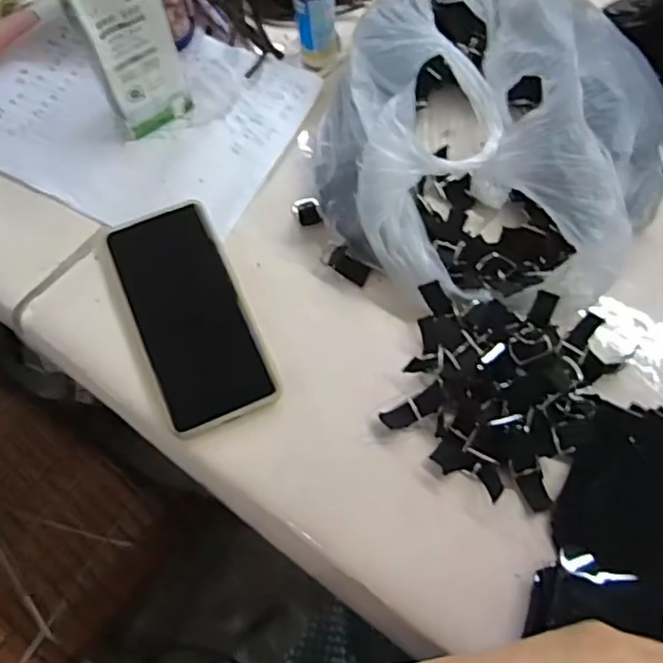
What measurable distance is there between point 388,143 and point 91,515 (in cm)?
44.7

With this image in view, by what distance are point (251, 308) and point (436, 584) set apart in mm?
216

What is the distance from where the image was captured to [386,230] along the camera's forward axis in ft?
1.375

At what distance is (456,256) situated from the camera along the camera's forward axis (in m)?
0.448

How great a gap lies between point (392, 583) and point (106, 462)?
34.8cm

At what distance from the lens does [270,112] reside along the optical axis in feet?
1.645

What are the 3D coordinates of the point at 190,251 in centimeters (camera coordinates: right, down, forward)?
(-10.0, -5.7, 45.4)

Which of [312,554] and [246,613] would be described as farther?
[246,613]

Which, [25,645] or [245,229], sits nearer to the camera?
[245,229]

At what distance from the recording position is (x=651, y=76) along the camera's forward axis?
435 millimetres

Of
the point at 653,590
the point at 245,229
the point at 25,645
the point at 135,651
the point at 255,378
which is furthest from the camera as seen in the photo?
the point at 135,651

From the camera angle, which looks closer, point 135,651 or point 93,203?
point 93,203

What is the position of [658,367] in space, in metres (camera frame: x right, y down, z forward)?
(0.222, 0.024, 0.423)

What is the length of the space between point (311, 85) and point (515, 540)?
1.210 ft

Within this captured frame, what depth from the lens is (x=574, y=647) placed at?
27.1 centimetres

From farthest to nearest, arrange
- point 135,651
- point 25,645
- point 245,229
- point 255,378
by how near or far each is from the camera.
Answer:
point 135,651 > point 25,645 > point 245,229 > point 255,378

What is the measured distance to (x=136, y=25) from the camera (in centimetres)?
42.5

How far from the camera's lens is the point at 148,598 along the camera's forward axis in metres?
0.949

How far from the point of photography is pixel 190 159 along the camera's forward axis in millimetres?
494

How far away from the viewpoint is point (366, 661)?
0.441m

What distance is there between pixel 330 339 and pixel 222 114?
0.682 ft

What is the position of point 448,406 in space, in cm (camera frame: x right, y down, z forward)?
(7.6, 4.9, 41.0)

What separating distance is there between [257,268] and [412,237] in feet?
0.379
